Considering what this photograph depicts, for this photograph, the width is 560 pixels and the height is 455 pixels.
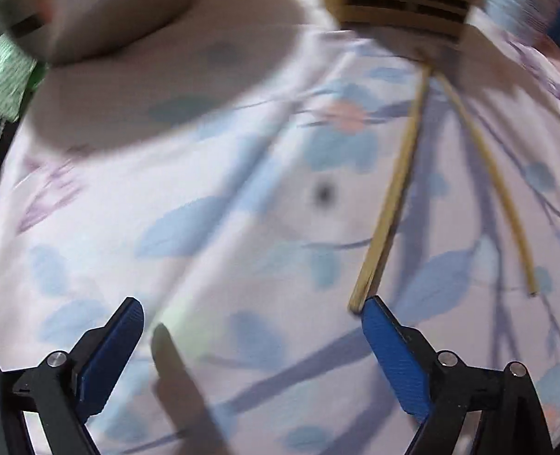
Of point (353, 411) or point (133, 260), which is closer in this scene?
point (353, 411)

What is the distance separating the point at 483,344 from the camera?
0.111 m

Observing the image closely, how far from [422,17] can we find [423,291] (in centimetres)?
23.6

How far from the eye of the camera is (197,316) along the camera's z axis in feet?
0.390

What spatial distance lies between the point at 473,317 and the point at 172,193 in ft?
0.561

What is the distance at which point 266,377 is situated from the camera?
0.110 metres

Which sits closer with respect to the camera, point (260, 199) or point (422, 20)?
point (260, 199)

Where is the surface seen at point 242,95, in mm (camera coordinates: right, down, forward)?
(-23, -84, 166)

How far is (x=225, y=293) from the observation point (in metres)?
0.123

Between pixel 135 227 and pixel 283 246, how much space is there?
0.077m

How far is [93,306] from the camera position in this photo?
4.65 inches

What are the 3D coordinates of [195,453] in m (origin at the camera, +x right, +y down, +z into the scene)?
(-0.035, 0.103, 0.094)

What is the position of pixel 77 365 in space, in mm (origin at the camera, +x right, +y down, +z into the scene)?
(-58, 41, 60)

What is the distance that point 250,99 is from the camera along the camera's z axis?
16.5cm

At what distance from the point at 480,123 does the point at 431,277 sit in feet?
0.432

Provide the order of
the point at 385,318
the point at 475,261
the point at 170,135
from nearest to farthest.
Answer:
the point at 385,318, the point at 475,261, the point at 170,135

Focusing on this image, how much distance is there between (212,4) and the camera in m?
0.220

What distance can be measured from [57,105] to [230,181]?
0.587ft

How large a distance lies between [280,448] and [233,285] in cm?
7.9

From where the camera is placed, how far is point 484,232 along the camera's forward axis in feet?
0.436

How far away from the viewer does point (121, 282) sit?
124 mm

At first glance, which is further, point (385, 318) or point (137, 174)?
point (137, 174)

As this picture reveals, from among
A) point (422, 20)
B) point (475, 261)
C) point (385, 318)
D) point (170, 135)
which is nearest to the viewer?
point (385, 318)
